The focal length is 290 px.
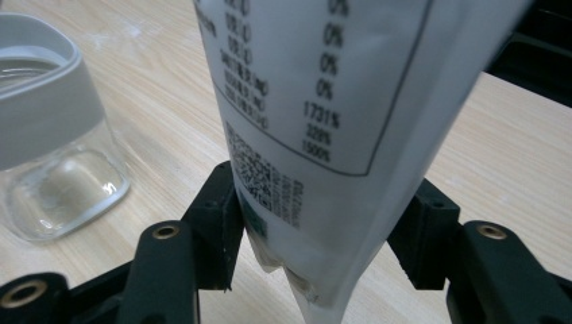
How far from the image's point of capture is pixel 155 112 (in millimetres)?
273

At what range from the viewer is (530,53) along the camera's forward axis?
3.452 ft

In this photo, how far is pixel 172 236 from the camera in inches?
2.56

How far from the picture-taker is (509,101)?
0.383m

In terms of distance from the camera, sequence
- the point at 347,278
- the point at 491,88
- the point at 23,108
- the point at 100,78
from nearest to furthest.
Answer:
the point at 347,278
the point at 23,108
the point at 100,78
the point at 491,88

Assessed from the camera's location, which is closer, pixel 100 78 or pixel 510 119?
pixel 100 78

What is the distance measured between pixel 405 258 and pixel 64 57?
0.652 feet

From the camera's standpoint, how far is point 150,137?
25.2 centimetres

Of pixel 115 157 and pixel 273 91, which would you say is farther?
pixel 115 157

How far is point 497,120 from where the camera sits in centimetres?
34.7

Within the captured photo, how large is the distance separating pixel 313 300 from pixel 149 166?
7.47 inches

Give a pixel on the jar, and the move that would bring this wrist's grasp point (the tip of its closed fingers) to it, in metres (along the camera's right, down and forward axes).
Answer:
(54,135), offset (-0.121, -0.019, 0.028)

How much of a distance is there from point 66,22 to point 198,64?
183 mm

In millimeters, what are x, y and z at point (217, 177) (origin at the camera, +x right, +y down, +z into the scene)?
(-20, 5, 88)

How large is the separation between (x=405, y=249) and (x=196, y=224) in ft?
0.186

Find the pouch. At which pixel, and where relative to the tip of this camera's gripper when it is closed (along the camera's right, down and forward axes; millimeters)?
(324, 101), offset (-3, -15, -69)

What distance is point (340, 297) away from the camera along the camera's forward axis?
3.22 inches

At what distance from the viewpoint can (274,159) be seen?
57mm

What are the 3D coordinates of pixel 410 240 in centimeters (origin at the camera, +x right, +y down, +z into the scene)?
(3.4, 2.1, 7.8)
